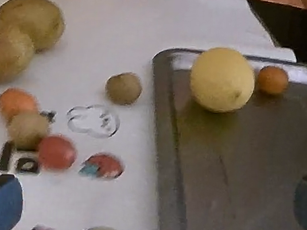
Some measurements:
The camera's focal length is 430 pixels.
[request] What's the yellow lemon at x=222, y=79's width, in centimetres? No need to be exact. Return JSON.
[reply] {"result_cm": 6}
[request] How far is the metal tray at x=269, y=182 from where the picture was taken, in centimetres? No need to be exact. Return JSON.
[reply] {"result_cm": 31}
[request] What's the as-the-crow-flies distance from the yellow lemon at x=222, y=79 to the metal tray at x=269, y=182, in centimetres? No need to be exact. Return JSON.
[reply] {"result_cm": 9}
